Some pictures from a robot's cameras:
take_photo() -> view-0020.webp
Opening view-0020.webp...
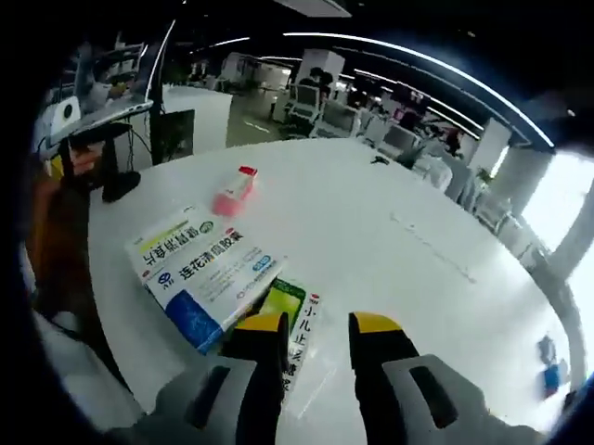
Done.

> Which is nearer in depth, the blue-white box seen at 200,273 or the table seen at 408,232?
the blue-white box
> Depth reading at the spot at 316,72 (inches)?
98 inches
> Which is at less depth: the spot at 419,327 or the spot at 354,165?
the spot at 419,327
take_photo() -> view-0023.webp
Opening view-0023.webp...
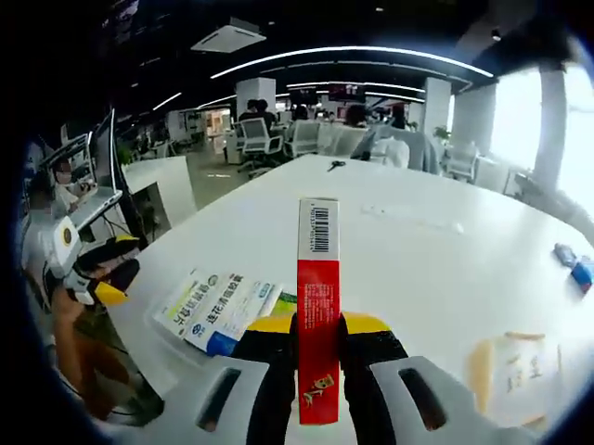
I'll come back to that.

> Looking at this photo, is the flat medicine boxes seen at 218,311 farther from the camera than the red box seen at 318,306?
yes
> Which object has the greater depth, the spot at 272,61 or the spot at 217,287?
the spot at 272,61
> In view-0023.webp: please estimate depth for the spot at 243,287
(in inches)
9 inches
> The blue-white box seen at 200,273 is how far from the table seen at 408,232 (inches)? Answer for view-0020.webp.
17 inches
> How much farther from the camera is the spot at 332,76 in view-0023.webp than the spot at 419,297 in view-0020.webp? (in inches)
162 inches
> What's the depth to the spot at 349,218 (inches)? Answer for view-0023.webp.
20 inches
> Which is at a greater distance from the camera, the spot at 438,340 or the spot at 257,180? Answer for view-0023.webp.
the spot at 257,180
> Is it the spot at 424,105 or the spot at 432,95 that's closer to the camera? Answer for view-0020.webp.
the spot at 424,105
